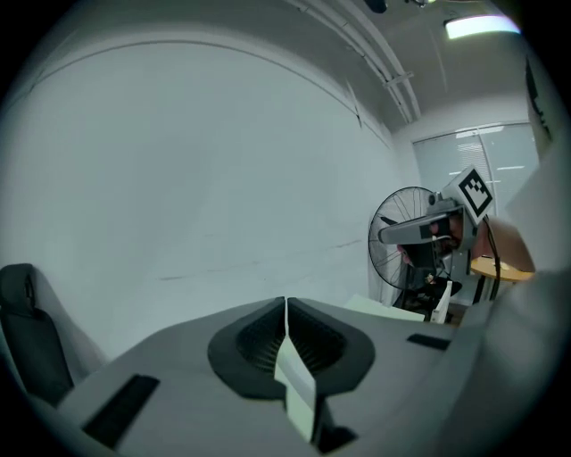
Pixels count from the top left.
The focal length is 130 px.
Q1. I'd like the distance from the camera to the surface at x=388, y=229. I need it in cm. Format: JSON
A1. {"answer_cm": 18.1}

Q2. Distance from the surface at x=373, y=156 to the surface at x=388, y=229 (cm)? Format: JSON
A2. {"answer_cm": 124.2}

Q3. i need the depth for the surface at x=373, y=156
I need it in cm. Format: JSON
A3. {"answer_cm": 101.2}

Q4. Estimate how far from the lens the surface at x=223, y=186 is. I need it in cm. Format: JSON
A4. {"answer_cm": 39.5}

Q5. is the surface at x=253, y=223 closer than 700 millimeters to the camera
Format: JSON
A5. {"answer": true}

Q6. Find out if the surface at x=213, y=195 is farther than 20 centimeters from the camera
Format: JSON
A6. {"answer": true}

